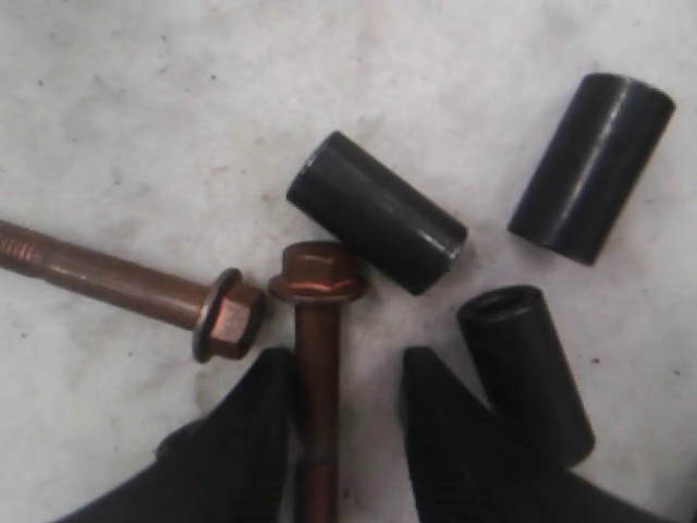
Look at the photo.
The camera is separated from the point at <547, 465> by 7 centimeters.
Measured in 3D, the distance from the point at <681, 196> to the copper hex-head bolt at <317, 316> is 8 centimeters.
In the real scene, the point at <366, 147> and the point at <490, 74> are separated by 3 centimeters, point to point.
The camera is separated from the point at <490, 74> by 11 centimeters.
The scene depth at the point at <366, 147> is 11 centimeters.
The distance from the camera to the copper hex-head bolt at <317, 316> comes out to 10 centimeters.
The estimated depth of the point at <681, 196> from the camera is 11 centimeters.
